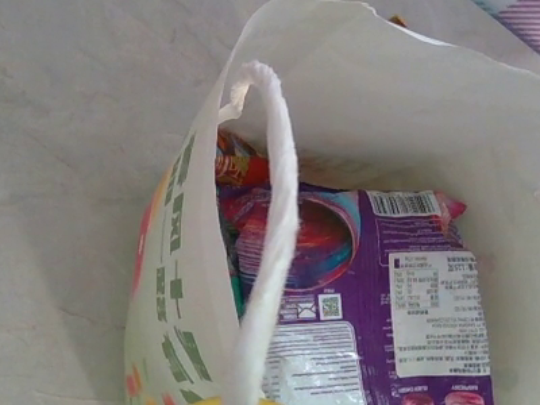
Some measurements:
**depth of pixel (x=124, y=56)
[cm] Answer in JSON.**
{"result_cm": 40.5}

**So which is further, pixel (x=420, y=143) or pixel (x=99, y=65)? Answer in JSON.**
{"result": "pixel (x=99, y=65)"}

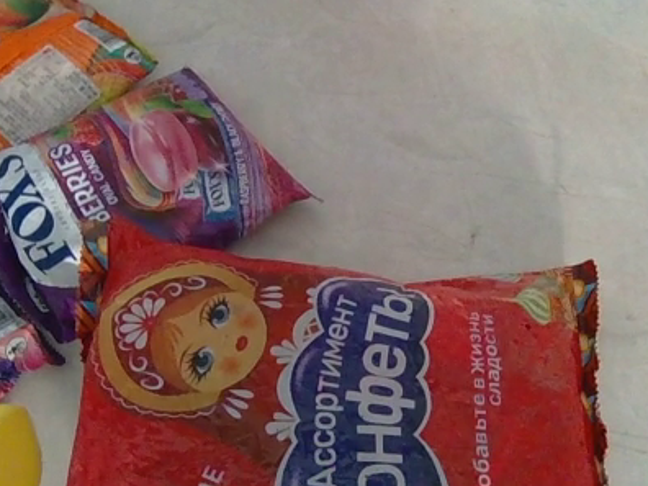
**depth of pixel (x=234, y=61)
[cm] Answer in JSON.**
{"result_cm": 41.9}

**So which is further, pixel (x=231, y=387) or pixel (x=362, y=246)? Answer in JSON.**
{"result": "pixel (x=362, y=246)"}

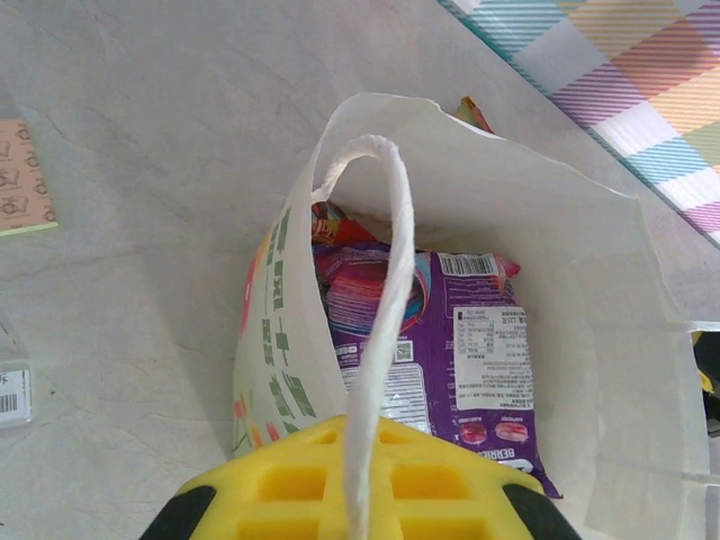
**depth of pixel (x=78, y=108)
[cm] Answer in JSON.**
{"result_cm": 33.4}

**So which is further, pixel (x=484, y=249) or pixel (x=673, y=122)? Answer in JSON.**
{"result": "pixel (x=673, y=122)"}

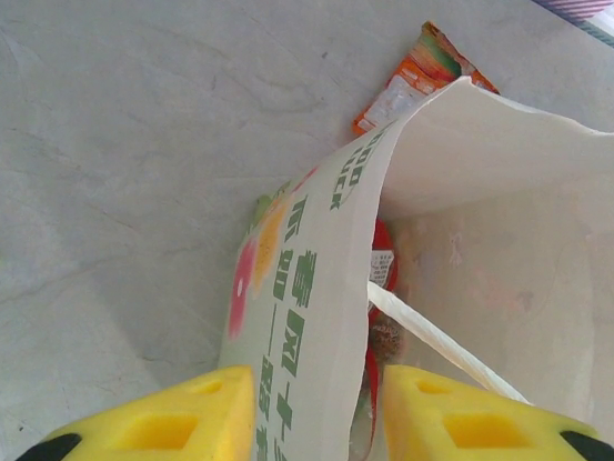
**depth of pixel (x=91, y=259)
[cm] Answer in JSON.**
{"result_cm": 32.8}

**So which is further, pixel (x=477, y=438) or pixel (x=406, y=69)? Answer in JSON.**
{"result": "pixel (x=406, y=69)"}

